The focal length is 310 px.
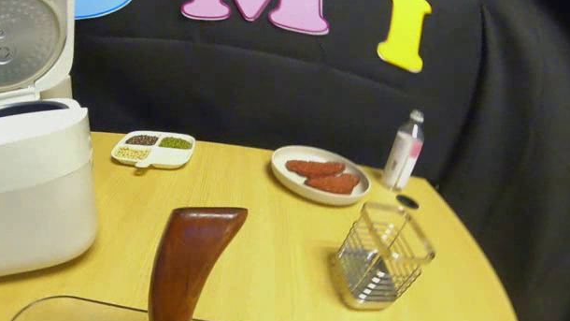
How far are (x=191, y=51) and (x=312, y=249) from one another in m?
0.576

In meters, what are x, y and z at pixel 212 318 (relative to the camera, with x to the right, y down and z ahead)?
(-0.057, 0.165, 0.235)

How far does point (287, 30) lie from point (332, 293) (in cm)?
65.4

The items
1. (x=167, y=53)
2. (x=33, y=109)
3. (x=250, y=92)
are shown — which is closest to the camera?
(x=33, y=109)

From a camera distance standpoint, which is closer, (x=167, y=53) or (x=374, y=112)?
(x=167, y=53)

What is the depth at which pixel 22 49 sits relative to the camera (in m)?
0.300

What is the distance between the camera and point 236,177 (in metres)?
0.530

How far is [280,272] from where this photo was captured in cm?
32.2

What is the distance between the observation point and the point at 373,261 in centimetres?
29.4

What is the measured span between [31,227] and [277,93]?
26.10 inches

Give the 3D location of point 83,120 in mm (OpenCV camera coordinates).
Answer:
(-162, -45, 207)

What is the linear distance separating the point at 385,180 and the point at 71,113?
602 millimetres

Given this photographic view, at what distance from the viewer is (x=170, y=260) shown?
3.51 inches

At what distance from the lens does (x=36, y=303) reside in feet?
0.568

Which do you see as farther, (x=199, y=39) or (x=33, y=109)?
(x=199, y=39)

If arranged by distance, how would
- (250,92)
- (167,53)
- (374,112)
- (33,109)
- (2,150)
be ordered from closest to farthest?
1. (2,150)
2. (33,109)
3. (167,53)
4. (250,92)
5. (374,112)

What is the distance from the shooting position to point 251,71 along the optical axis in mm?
721

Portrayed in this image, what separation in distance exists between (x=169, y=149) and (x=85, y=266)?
1.182ft

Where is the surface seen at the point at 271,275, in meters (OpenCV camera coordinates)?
(-0.009, 0.143, 0.313)

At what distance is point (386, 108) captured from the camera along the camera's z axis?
83.3 cm

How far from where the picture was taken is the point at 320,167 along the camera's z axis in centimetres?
62.0

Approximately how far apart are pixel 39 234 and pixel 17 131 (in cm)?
10.9

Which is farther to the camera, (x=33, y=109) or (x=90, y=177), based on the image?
(x=33, y=109)
